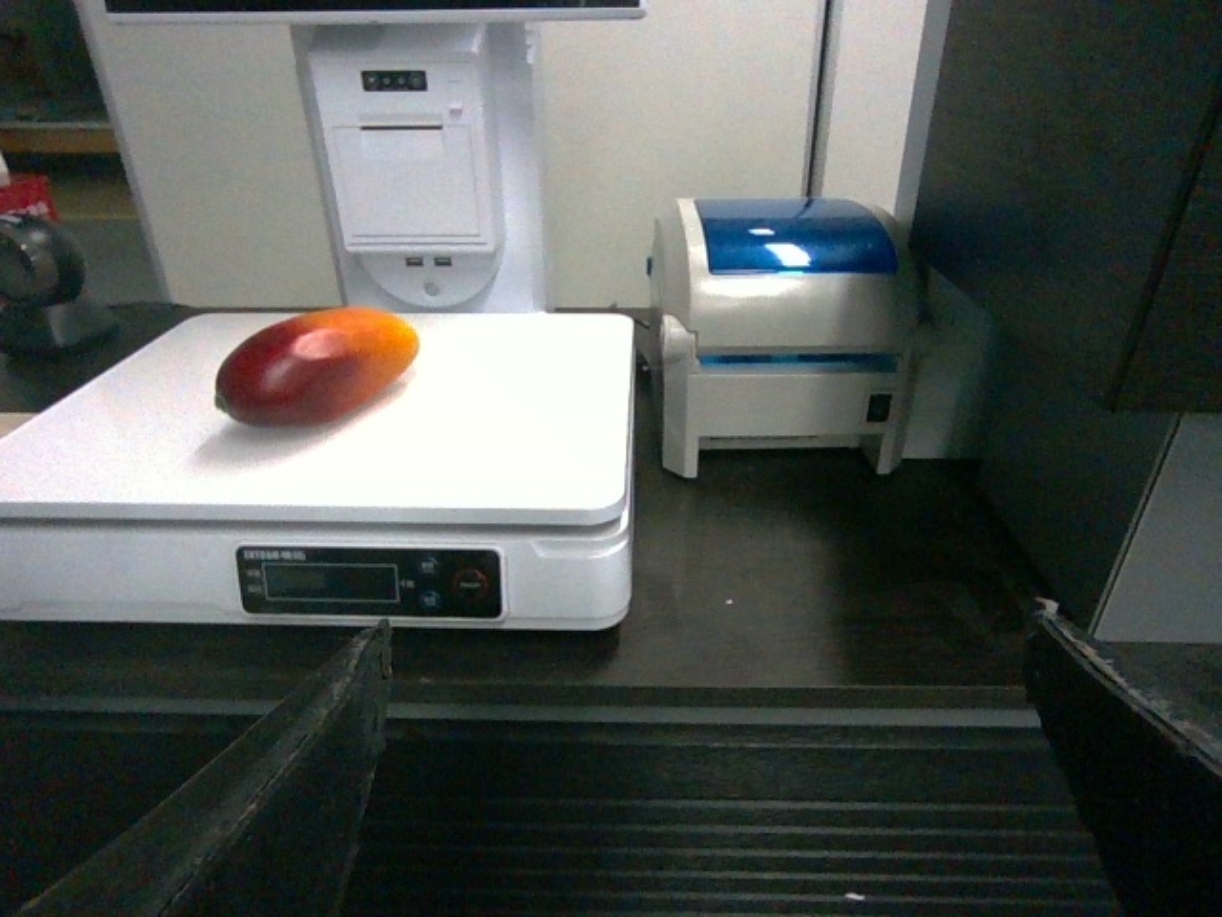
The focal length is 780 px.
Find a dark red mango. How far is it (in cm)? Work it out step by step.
Position in the image: (316, 367)
Endpoints: (217, 385), (417, 352)
Size in the image = sqrt((417 - 217)^2 + (385 - 352)^2) = 203 px
Real size: about 11.2 cm
Distance from the camera = focal length * real size / size in the image = 780 * 11.2 / 203 = 43.0 cm
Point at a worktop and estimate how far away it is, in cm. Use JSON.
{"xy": [800, 574], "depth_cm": 46.4}
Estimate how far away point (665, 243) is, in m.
0.54
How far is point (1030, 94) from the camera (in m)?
0.35
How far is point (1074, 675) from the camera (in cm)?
8.8
